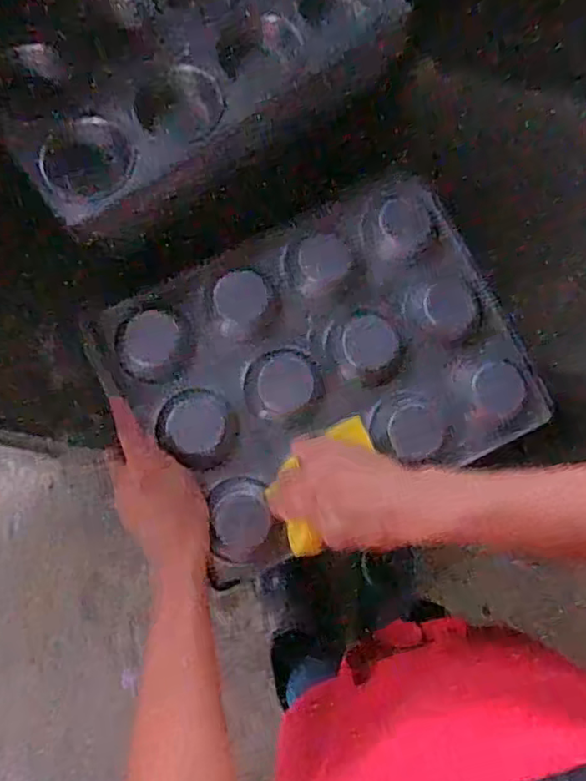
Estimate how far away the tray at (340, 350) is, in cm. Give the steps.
Edges: (159, 445), (484, 280)
Physical span: about 31.3 cm
Span in pixels = sqrt((484 - 159)^2 + (445 - 280)^2) = 364 px
Focal length: about 610 px
Depth = focal length * physical span / span in pixels = 610 * 31.3 / 364 = 52.5 cm
